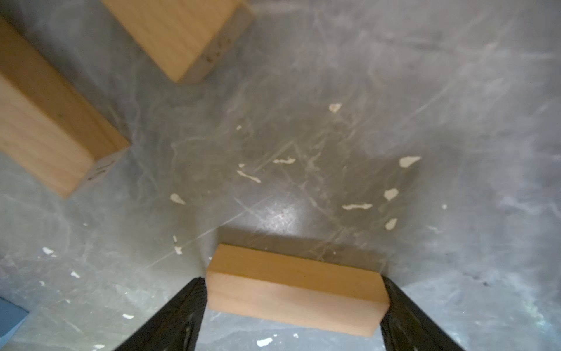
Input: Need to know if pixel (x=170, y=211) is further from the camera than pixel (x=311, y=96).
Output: yes
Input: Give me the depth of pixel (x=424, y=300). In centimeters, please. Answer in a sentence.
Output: Seen from the camera, pixel (x=424, y=300) lies at a depth of 9.6 cm.
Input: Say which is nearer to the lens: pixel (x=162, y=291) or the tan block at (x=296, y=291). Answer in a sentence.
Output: Weighing pixel (x=162, y=291) against the tan block at (x=296, y=291) for camera distance, the nearer is the tan block at (x=296, y=291).
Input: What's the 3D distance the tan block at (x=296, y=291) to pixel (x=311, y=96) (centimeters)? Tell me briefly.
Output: Straight-line distance, the tan block at (x=296, y=291) to pixel (x=311, y=96): 6.7 cm.
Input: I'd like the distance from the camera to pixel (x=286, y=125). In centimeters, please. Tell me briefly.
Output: The depth of pixel (x=286, y=125) is 6.6 cm.
